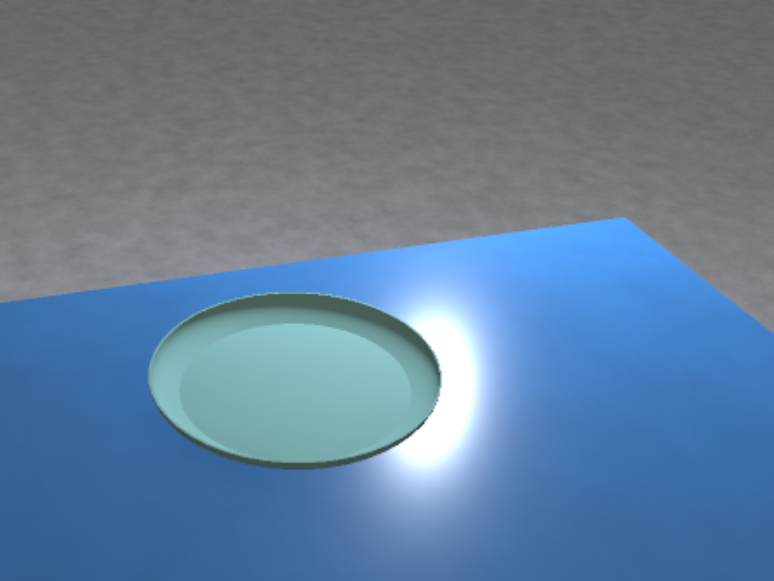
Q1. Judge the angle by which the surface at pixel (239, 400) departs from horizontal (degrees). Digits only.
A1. 0

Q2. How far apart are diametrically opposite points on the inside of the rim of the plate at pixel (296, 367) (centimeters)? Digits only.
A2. 17

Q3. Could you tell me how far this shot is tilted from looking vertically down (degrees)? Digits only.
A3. 60

